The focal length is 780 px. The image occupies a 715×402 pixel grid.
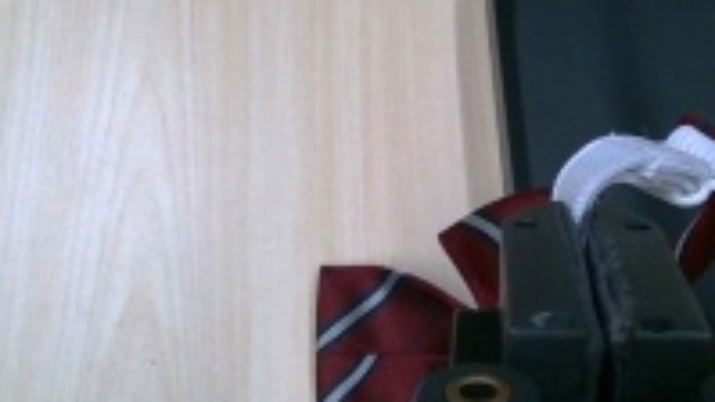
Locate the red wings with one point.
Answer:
[375,335]

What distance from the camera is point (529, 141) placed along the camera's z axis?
292mm

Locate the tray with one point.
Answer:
(508, 8)

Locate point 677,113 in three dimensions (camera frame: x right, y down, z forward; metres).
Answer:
(0.126, -0.035, 0.293)

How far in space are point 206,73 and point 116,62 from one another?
33 millimetres

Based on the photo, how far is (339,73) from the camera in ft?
1.012

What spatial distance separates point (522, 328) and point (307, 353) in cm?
20.5

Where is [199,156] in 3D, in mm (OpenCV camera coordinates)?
(-55, -16, 299)

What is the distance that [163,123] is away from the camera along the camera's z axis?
30.4 centimetres

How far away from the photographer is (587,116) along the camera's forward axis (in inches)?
11.59

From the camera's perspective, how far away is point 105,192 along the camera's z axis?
11.63 inches

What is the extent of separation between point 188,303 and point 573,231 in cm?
20.2

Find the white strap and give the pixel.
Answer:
(644, 163)

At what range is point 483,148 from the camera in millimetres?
295

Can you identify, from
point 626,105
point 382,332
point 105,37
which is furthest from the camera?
point 105,37

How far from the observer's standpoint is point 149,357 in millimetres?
275

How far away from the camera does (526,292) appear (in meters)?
0.081

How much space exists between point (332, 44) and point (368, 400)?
5.40 inches

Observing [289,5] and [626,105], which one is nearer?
[626,105]

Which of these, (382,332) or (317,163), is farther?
(317,163)
